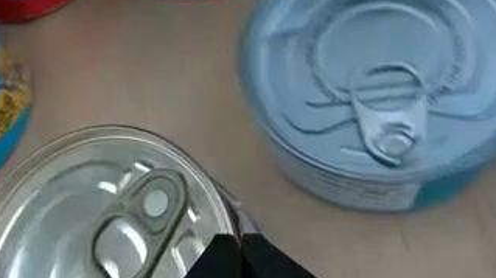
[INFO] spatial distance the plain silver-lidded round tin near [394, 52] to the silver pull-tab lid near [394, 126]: 2.5 cm
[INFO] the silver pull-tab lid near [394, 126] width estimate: 1.9 cm
